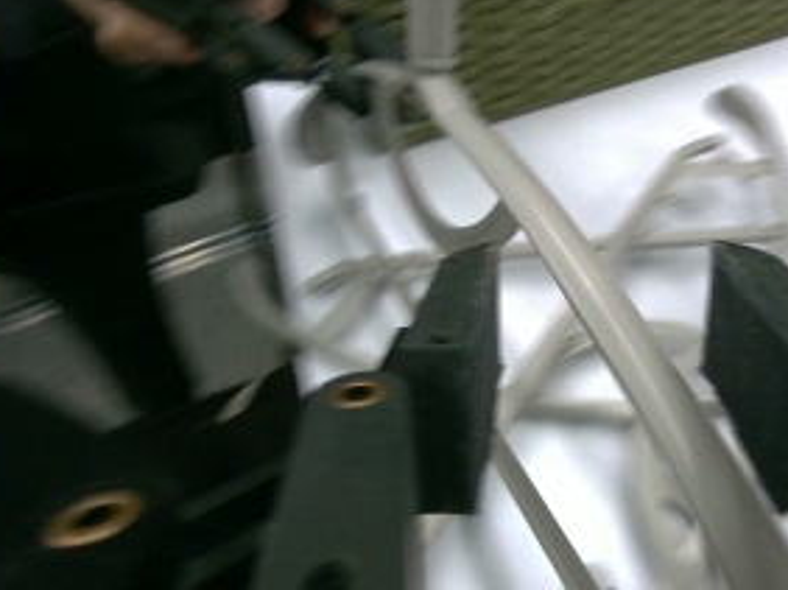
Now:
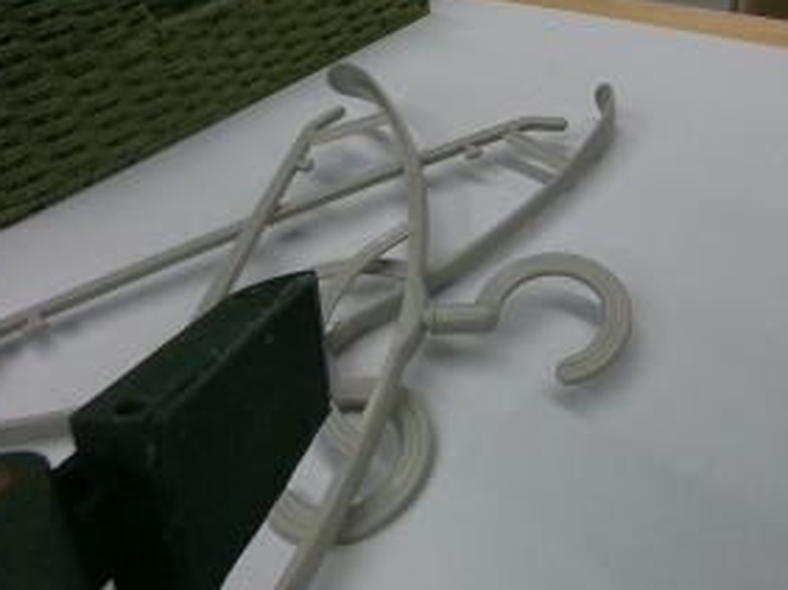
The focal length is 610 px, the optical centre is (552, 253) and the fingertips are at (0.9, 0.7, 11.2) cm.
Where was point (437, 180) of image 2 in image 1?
out of view
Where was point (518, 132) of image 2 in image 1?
out of view
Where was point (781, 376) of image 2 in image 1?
out of view
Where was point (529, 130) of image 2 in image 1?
out of view
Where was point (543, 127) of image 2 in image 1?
out of view
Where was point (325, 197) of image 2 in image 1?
[688, 241]
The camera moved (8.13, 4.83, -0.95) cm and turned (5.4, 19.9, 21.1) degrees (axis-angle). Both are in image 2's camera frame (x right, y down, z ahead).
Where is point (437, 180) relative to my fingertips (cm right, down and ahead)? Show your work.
Match in image 1: out of view, so can't triangulate
Depth by eye: about 35.4 cm
Right of the camera = (x - centre x) * depth / focal length = (437 - 552) * 35.4 / 610 = -6.7 cm
Down from the camera = (y - centre y) * depth / focal length = (180 - 253) * 35.4 / 610 = -4.2 cm
From the fingertips = (right, down, depth) - fingertips = (-6.7, -4.2, 35.4) - (0.9, 0.7, 11.2) = (-7.6, -4.9, 24.2) cm
Between the fingers? no
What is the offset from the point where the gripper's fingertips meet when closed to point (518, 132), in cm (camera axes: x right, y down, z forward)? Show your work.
Match in image 1: out of view, so can't triangulate
Depth by eye: about 35.4 cm
Right of the camera = (x - centre x) * depth / focal length = (518 - 552) * 35.4 / 610 = -2.0 cm
Down from the camera = (y - centre y) * depth / focal length = (132 - 253) * 35.4 / 610 = -7.0 cm
From the fingertips = (right, down, depth) - fingertips = (-2.0, -7.0, 35.4) - (0.9, 0.7, 11.2) = (-2.9, -7.7, 24.2) cm
Between the fingers? no
